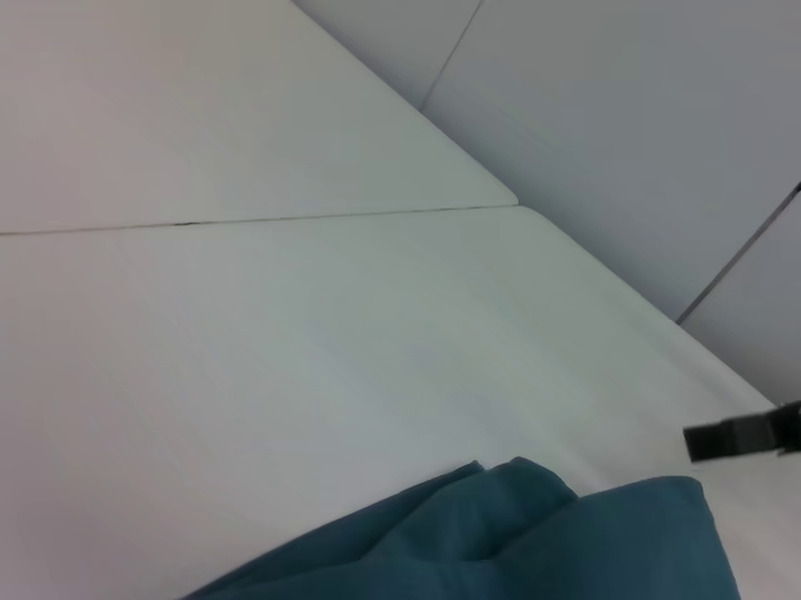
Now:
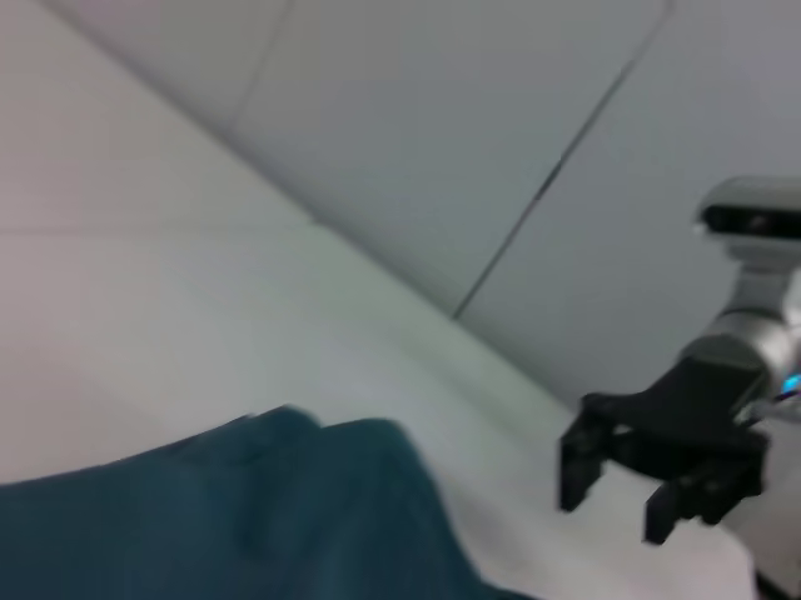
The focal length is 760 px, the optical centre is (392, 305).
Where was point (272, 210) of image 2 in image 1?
[477, 192]
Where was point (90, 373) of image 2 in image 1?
[297, 401]
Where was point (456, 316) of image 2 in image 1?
[680, 323]
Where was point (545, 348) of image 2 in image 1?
[791, 371]
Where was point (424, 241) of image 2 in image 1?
[649, 234]
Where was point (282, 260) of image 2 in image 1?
[490, 254]
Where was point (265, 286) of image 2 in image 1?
[475, 287]
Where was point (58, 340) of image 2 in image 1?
[264, 359]
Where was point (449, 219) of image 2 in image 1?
[683, 209]
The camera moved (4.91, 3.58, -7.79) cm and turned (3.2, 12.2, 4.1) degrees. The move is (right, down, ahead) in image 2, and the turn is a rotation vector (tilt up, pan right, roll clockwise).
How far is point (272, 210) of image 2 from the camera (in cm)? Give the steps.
Match in image 1: (477, 192)
Lens distortion: small
Without the rotation = (477, 192) rotated by (-3.2, -12.2, -4.1) degrees = (308, 235)
Disparity in x = 308 - 272 = 36 px
Pixels from centre = 308 - 392 = -84 px
Depth = (focal length * move right - pixels from centre * move ahead) / disparity = (760 * 4.91 - (-84) * (-7.79)) / 36 = (3731.6 - 654.36) / 36 = 3077.24 / 36 = 85.5 cm
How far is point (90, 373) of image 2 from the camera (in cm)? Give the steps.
Match in image 1: (297, 401)
Lens distortion: small
Without the rotation = (297, 401) rotated by (-3.2, -12.2, -4.1) degrees = (133, 464)
Disparity in y = 464 - 373 = 91 px
Pixels from centre = 464 - 305 = 159 px
Depth = (focal length * move down - pixels from centre * move ahead) / disparity = (760 * 3.58 - 159 * (-7.79)) / 91 = (2720.8 - (-1238.61)) / 91 = 3959.41 / 91 = 43.5 cm
